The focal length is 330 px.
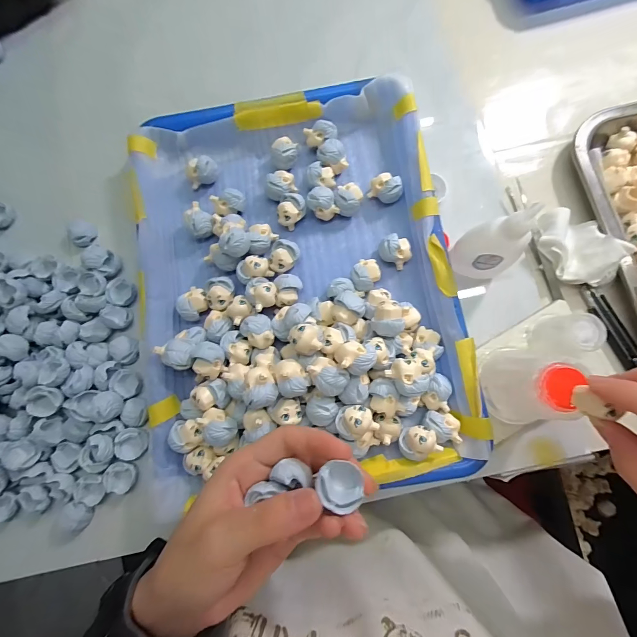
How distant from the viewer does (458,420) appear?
255mm

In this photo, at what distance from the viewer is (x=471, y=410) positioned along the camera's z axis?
245 mm

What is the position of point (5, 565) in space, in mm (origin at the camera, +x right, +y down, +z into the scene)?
(-249, 196, 266)

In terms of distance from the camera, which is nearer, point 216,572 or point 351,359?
point 216,572

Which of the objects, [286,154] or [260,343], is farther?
[286,154]

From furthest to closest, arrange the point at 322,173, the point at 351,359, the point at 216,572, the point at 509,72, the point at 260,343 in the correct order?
the point at 509,72, the point at 322,173, the point at 260,343, the point at 351,359, the point at 216,572

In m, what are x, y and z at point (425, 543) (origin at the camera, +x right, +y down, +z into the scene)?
(0.092, 0.193, 0.286)

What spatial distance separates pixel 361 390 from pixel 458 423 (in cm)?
8.0

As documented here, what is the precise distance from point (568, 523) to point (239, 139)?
57.3 centimetres

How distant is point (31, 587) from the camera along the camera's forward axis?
63.2cm

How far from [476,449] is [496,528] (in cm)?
18.9

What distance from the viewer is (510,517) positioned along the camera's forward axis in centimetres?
36.5

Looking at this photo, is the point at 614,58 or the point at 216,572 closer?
the point at 216,572

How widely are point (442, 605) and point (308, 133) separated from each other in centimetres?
36.9

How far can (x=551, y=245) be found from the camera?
0.905 feet

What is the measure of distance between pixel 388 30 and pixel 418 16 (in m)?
0.033

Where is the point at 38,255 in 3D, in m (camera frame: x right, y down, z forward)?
(-0.249, -0.056, 0.297)

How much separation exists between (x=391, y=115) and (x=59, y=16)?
0.376 meters

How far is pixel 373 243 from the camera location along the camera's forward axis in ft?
0.968

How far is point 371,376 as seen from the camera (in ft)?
0.856

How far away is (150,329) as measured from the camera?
10.41 inches

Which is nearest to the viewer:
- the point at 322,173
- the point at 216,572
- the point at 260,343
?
the point at 216,572

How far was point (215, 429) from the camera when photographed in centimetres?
23.8
